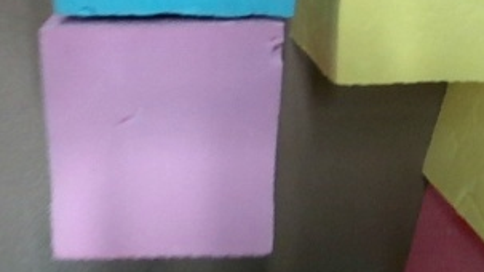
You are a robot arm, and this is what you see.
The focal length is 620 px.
**Question:** Taking max over x of the image's centre point and the pink block at x=160, y=104, which would be picked, the object or the centre? Answer in JSON.
**Answer:** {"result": "the centre"}

**Question:** If the pink block at x=160, y=104 had to be moved to sit on the centre marker, should it go left or right? Answer in JSON.
**Answer:** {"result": "right"}

